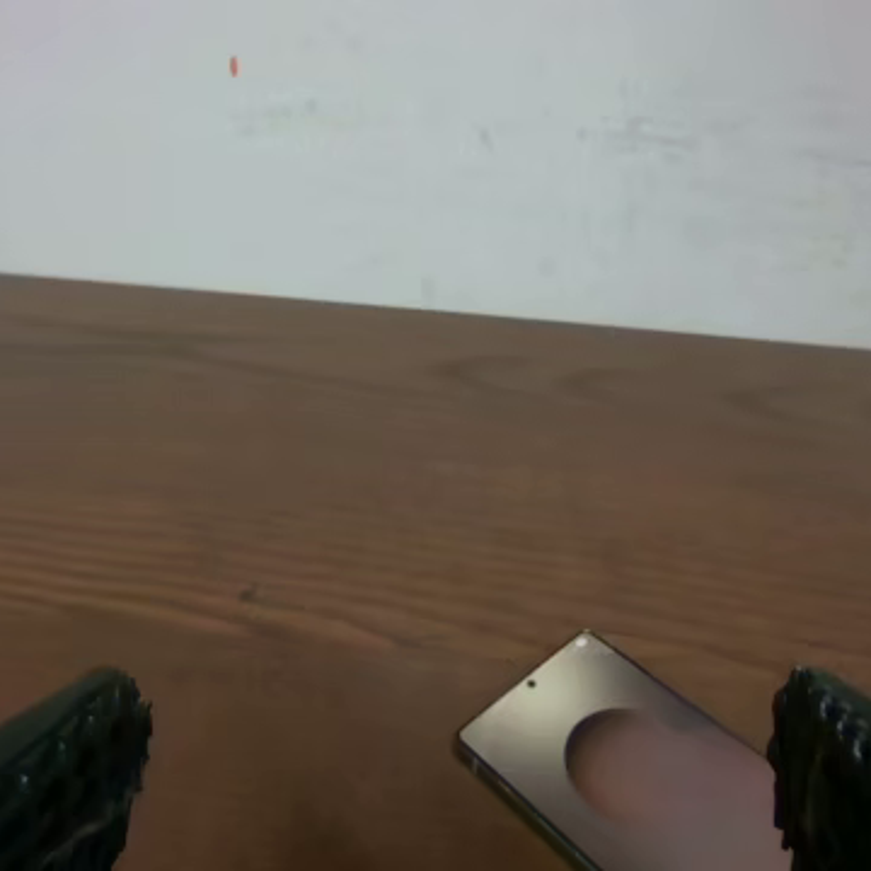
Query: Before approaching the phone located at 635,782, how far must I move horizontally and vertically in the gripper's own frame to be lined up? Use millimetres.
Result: Right: 58mm and down: 150mm.
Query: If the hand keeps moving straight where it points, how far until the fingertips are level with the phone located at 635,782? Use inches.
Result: 4.6in.
